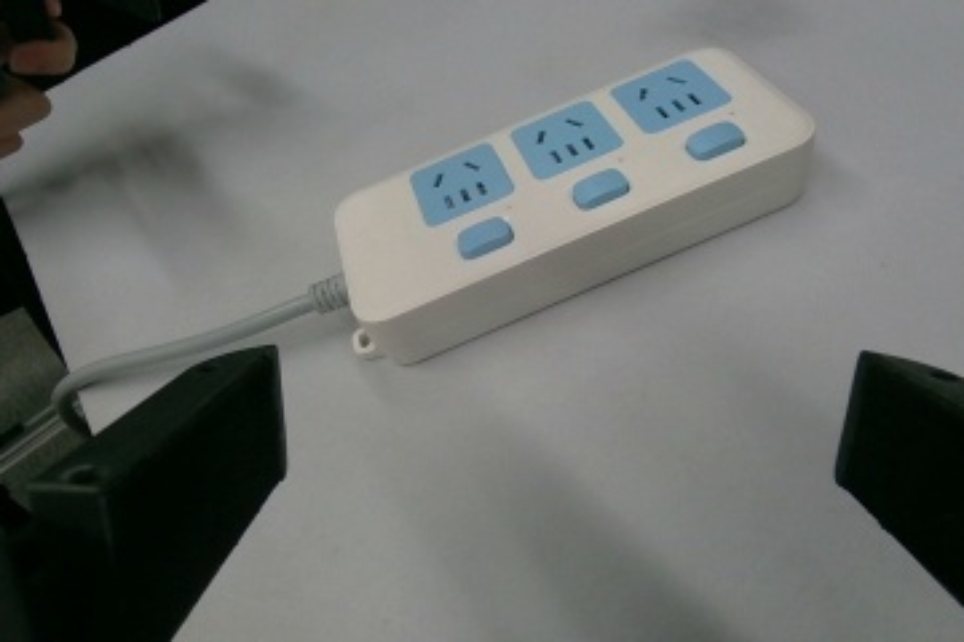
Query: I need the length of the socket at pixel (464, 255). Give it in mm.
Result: 164 mm
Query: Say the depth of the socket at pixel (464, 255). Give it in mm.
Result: 193 mm
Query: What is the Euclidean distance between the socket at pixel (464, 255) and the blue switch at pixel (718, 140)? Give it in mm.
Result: 93 mm
